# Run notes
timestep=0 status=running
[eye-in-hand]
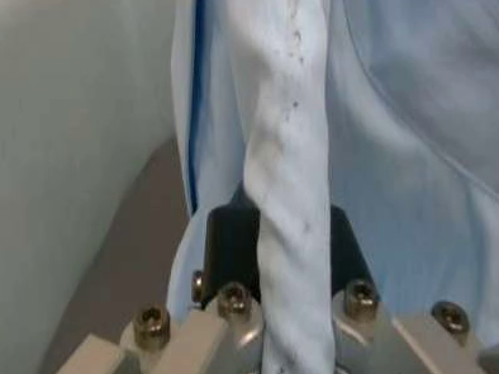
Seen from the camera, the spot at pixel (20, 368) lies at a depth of 59.4 centimetres.
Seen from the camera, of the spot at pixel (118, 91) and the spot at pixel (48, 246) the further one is the spot at pixel (118, 91).
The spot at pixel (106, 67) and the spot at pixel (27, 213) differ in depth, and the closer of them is the spot at pixel (27, 213).
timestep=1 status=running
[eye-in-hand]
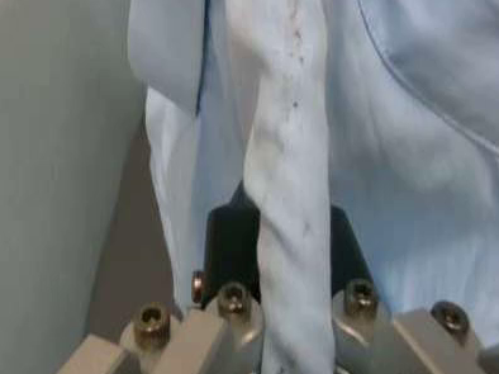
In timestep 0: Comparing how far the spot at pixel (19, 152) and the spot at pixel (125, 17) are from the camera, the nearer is the spot at pixel (19, 152).
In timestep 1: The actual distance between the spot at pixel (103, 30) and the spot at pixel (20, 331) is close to 45.4 centimetres.
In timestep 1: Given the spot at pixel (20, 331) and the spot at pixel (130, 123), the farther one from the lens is the spot at pixel (130, 123).
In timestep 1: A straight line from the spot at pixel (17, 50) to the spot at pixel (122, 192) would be 28.4 centimetres long.
